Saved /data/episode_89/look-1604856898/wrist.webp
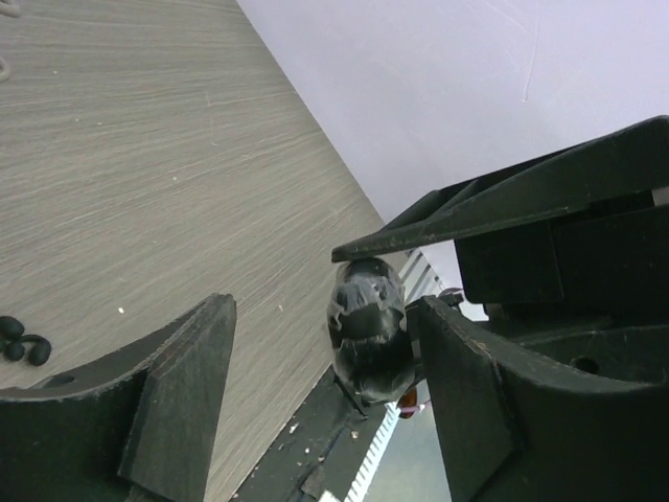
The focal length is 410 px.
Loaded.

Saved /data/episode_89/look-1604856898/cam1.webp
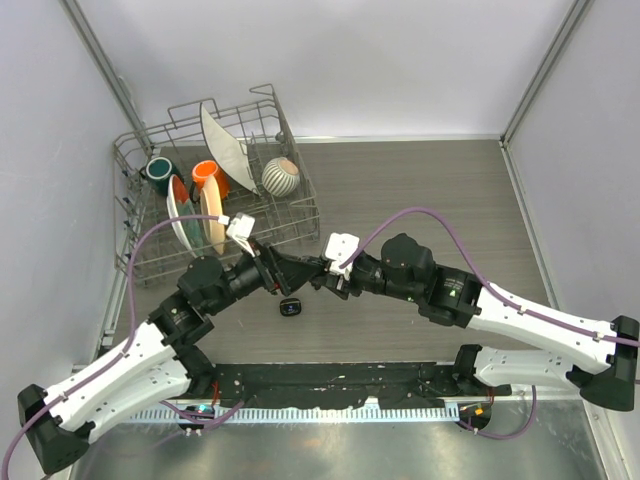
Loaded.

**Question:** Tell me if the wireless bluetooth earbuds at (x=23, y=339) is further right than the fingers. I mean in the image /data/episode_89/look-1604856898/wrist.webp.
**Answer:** No.

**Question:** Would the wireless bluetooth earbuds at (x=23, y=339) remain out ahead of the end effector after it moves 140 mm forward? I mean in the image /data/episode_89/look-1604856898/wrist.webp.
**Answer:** No.

